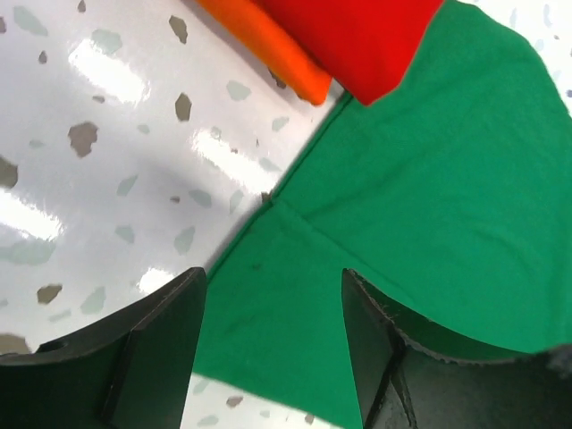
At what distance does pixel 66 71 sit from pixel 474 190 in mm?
279

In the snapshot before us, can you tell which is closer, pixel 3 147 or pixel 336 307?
pixel 3 147

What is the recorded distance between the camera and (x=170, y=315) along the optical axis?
102 mm

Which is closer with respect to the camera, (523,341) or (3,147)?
(3,147)

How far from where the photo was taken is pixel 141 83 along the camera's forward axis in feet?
0.56

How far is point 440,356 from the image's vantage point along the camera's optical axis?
2.43 inches

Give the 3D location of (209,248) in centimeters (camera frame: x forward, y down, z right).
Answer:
(20.3, 1.8, -4.8)

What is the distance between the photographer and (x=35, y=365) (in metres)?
0.05

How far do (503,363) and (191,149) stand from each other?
0.17 meters

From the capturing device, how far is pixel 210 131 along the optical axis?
189 mm

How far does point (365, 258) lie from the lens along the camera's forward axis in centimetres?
24.7

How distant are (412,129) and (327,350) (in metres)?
0.17

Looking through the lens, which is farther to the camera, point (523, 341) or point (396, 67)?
point (523, 341)

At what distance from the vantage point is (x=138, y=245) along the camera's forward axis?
188 millimetres

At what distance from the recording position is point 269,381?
0.24 meters

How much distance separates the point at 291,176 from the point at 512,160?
0.20m

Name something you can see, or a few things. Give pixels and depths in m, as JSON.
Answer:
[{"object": "orange t-shirt", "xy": [269, 46], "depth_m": 0.167}]

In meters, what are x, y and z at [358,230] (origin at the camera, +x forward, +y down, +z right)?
(0.239, 0.009, 0.046)
